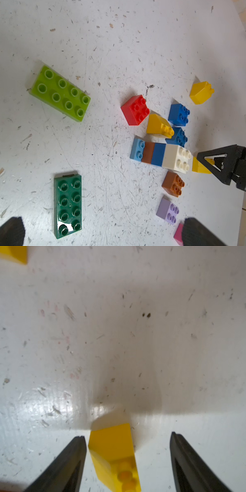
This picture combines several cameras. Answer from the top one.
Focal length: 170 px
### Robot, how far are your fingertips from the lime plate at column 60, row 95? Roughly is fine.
Approximately 0.13m.

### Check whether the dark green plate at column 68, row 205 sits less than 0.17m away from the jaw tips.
Yes.

